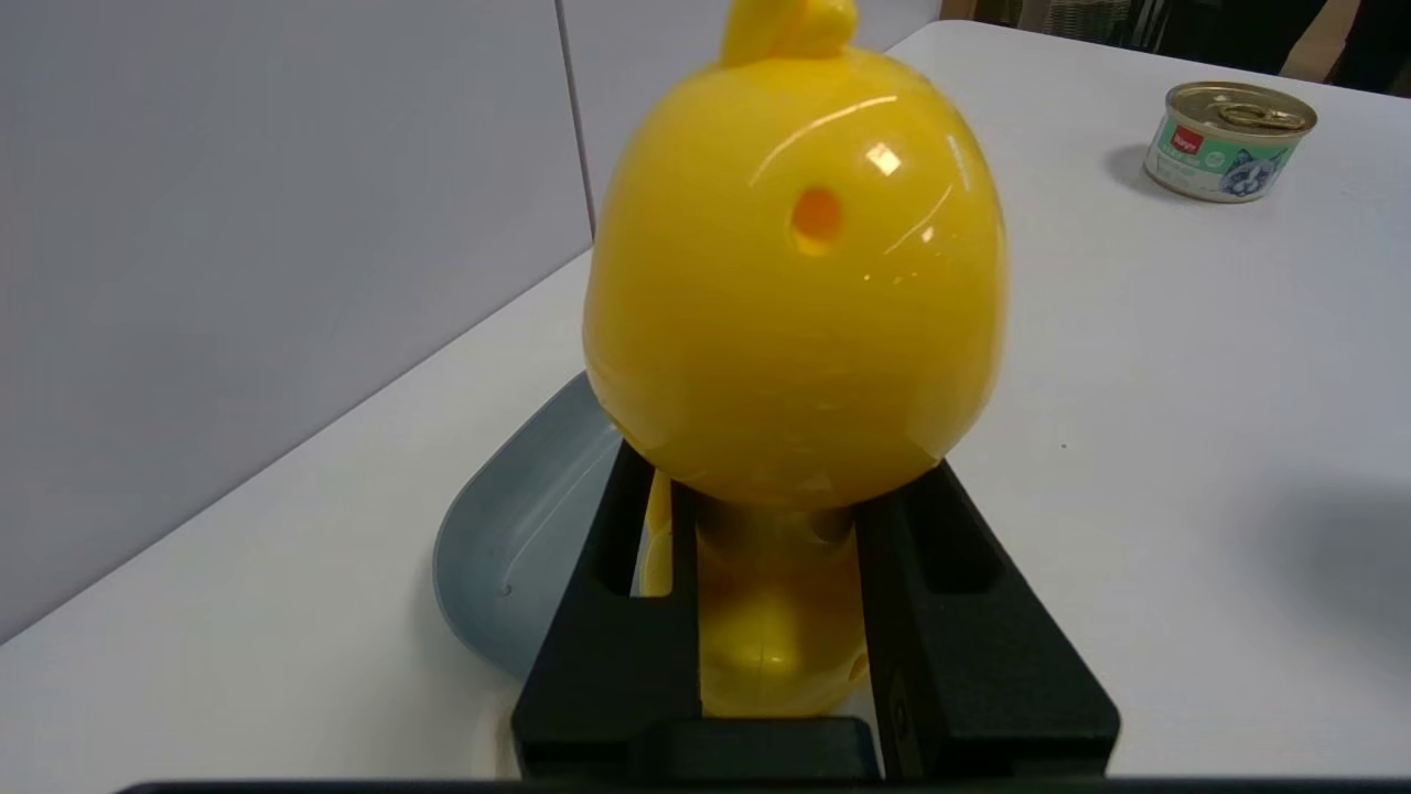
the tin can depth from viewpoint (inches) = 13.4
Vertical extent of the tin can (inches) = 1.5
